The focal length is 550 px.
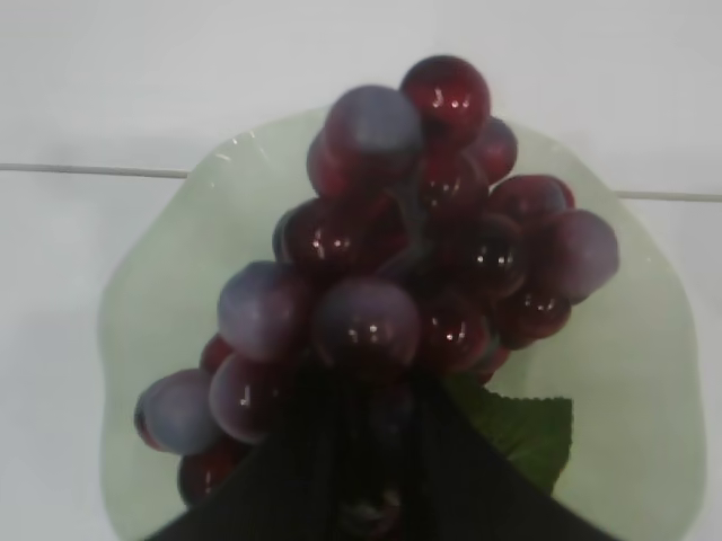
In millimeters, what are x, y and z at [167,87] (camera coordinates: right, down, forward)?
(-107, -90, 307)

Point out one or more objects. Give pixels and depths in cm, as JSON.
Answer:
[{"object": "pale green plate", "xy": [632, 371], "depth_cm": 25.5}]

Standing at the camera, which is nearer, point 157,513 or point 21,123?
point 157,513

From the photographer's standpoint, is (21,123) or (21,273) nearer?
(21,273)

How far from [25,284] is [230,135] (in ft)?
0.40

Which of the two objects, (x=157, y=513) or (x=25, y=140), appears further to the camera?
(x=25, y=140)

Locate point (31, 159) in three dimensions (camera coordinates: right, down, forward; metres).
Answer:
(-0.167, -0.047, 0.283)

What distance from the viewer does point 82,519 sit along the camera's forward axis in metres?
0.22

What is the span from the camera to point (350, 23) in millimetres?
333

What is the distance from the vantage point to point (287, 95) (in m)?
0.31

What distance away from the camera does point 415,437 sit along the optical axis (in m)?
0.09

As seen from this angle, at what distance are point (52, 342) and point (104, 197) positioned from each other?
74 mm

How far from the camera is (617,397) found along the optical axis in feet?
0.82

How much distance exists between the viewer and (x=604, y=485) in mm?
235

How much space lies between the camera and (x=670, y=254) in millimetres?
283

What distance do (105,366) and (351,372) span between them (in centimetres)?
18.2

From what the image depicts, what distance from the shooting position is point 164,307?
0.822 feet

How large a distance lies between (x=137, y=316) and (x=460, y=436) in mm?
204
